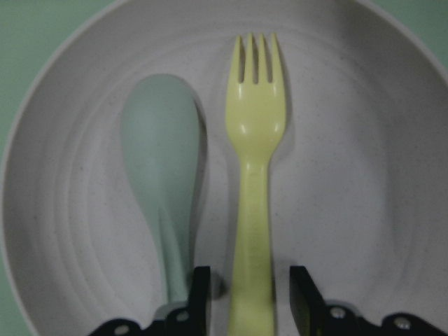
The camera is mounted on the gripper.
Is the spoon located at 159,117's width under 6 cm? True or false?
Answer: true
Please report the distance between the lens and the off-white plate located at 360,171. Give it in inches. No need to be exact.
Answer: 6 in
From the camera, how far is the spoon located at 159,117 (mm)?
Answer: 149 mm
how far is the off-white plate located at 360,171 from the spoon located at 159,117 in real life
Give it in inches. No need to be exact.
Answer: 4 in
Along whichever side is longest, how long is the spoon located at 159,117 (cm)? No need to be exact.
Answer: 9 cm
